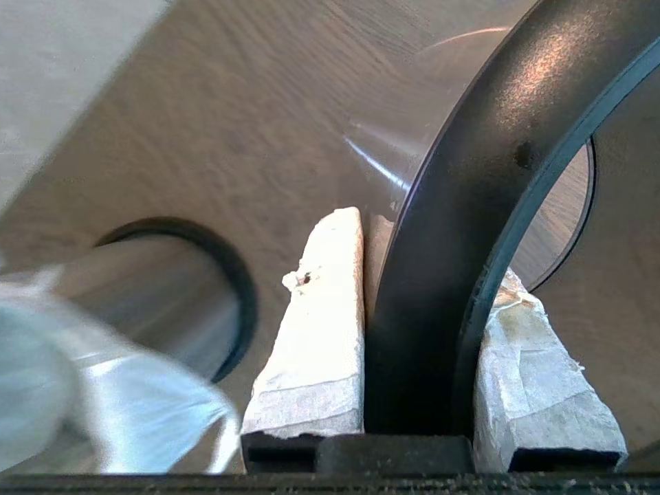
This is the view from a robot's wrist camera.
Work out how far the steel bin at (157, 295) is from point (289, 224). 19.3 cm
Work out how far the steel bin at (157, 295) is from the camera's viewpoint. 49.1 cm
Point (289, 224): more than 140 cm from the lens or not? no
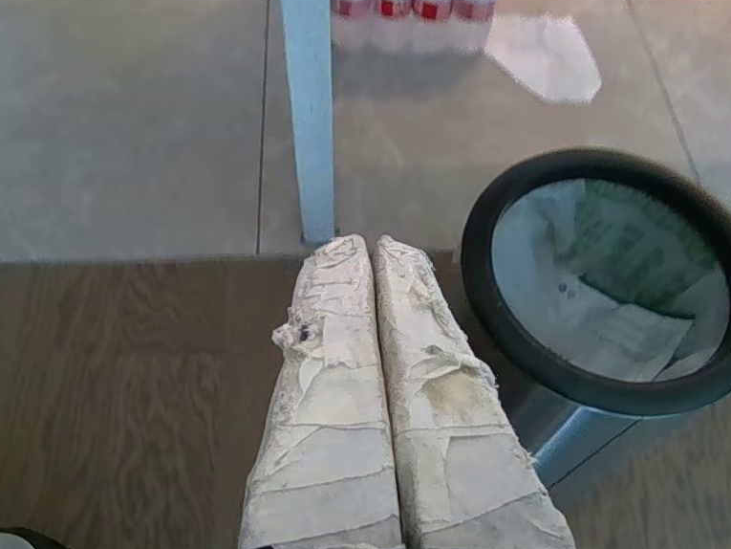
Work out how far the trash bag at (611, 281) is from point (423, 123). 46.0 cm
Work out how far point (162, 548) is from the camera's viewpoint. 64.6 cm
The steel bin at (563, 425): more than 20 cm from the lens or not? yes
